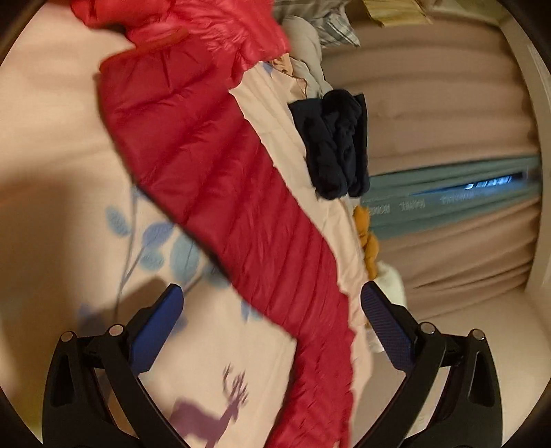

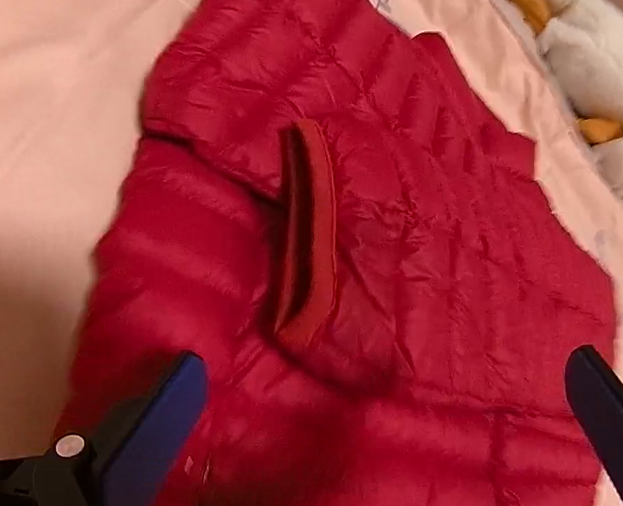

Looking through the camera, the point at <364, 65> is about 23 centimetres away.
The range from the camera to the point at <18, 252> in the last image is 13 centimetres.
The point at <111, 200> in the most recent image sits 16 centimetres from the camera.
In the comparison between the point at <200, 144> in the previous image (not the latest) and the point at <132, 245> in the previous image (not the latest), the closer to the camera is the point at <132, 245> in the previous image (not the latest).
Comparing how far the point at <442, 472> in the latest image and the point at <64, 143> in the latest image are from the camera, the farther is the point at <442, 472> in the latest image.
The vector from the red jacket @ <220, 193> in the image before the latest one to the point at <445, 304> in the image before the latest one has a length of 208 centimetres.
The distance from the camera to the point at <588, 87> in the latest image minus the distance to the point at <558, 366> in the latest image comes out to 36 centimetres.
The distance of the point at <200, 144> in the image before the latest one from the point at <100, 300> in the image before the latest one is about 13 centimetres.
